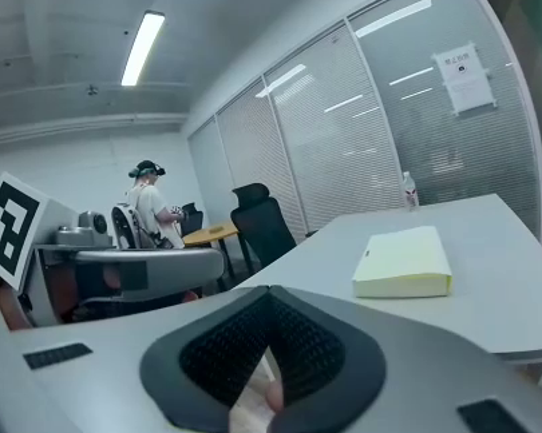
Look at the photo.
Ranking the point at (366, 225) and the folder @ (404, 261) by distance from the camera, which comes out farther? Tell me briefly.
The point at (366, 225), I'd say.
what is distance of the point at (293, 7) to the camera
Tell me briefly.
Somewhere near 143 cm.
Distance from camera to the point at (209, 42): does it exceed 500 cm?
nope
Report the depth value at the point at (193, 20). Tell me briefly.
167 cm, roughly.
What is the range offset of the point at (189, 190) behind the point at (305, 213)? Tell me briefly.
Roughly 130 cm.
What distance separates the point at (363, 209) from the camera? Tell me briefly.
It's 172 cm away.
